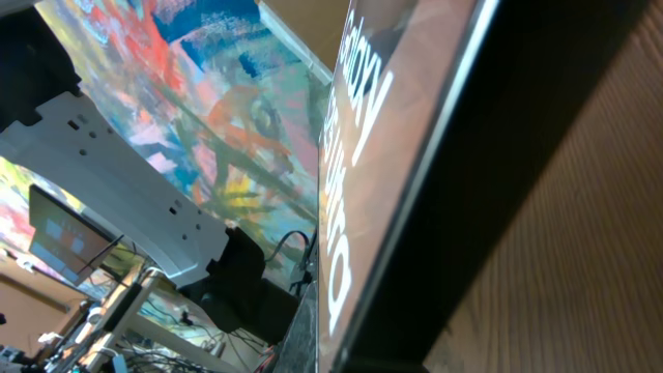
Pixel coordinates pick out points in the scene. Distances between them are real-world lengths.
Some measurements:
The vector from pixel 268,320 to pixel 24,25 has a length of 34.7 cm.
Pixel 268,320 is at a depth of 38.4 cm.
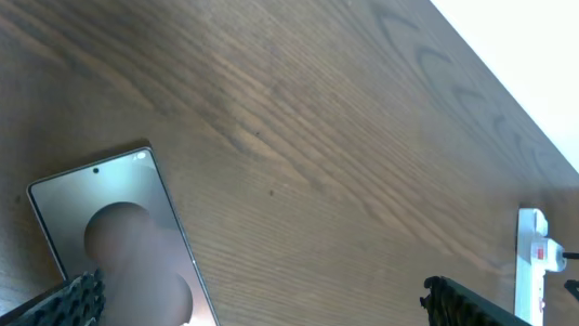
The vector from pixel 469,199 to pixel 292,105 has a length of 35.1 cm.
Pixel 469,199 is at a depth of 54.0 cm.
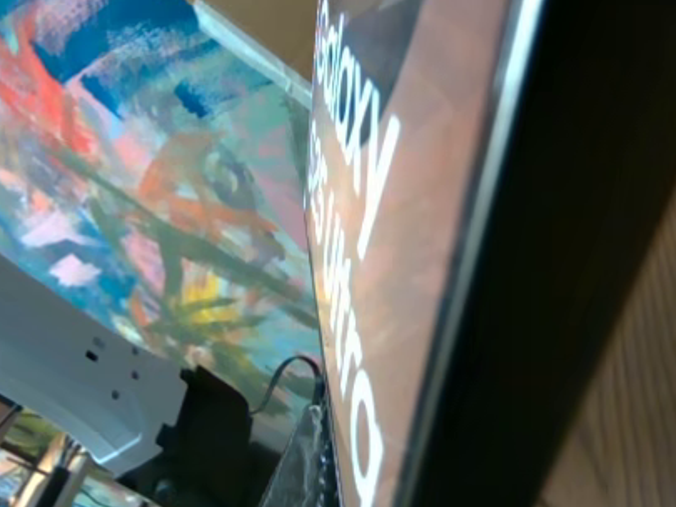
The vector from pixel 266,302 to pixel 20,19 has a length of 70.0 cm.
Pixel 231,452 is at a depth of 36.7 cm.
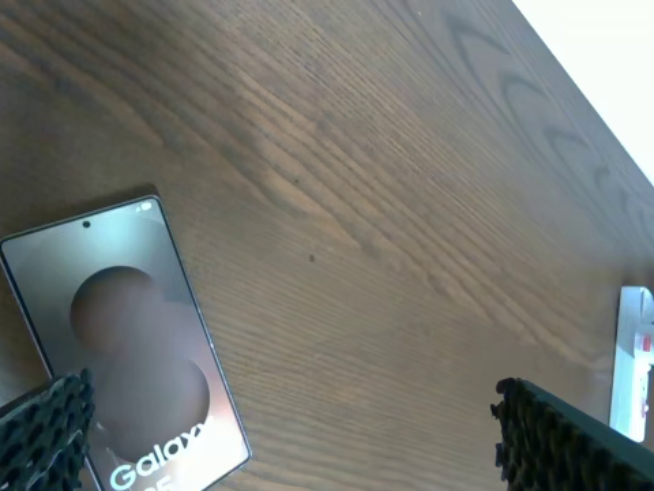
The vector from pixel 241,194 to pixel 251,295 has a length of 6.3 cm.
Pixel 339,458 is at a depth of 31.2 cm.
